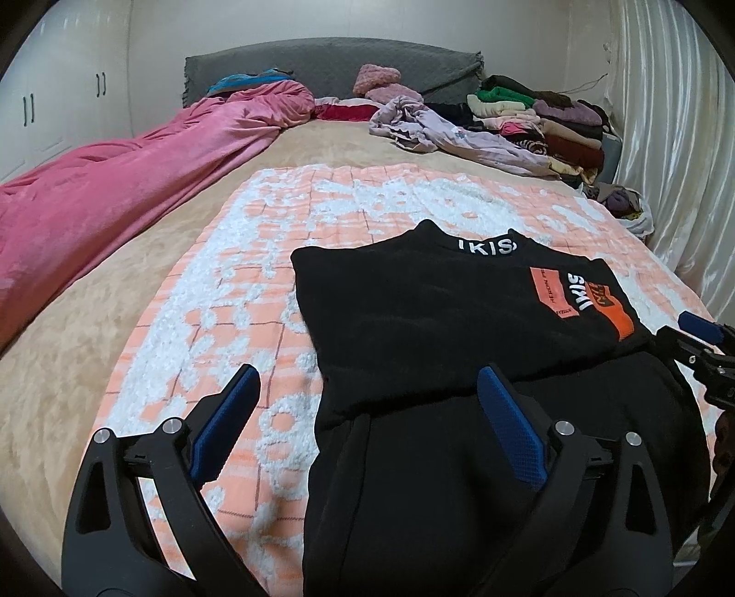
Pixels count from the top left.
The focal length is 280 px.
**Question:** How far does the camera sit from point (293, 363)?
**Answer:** about 19.6 cm

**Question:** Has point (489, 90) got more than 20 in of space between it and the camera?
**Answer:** yep

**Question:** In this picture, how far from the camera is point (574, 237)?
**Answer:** about 40.7 cm

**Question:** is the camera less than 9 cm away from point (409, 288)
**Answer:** nope

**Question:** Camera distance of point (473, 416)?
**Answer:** about 15.9 cm

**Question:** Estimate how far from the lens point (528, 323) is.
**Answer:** about 20.2 cm

